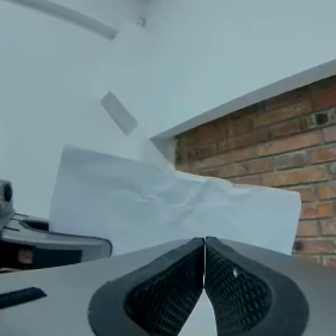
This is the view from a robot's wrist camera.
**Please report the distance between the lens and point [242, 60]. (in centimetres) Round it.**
That's 51 centimetres.

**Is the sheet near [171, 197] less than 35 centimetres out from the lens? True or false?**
true

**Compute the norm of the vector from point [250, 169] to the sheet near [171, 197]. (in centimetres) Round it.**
Best guess: 55 centimetres.

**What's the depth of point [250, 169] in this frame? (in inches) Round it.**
Roughly 25 inches from the viewpoint.

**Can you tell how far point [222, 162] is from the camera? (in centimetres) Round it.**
75 centimetres or so.

